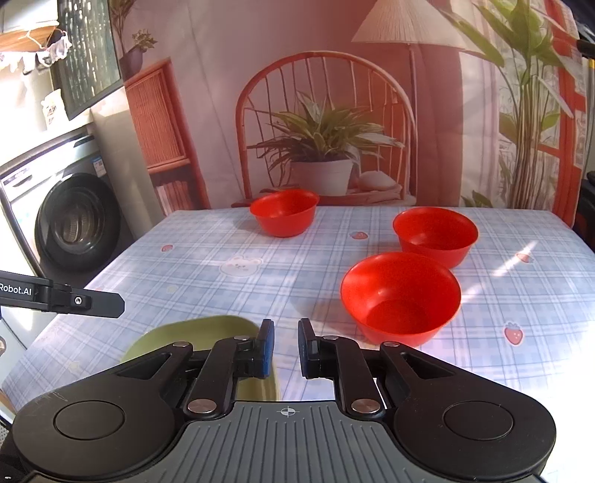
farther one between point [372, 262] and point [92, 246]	Point [92, 246]
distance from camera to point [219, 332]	26 cm
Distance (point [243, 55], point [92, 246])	116 cm
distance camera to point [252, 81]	53 cm
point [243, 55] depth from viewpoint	49 cm
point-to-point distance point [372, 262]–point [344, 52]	45 cm
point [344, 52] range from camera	44 cm
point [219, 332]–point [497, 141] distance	66 cm
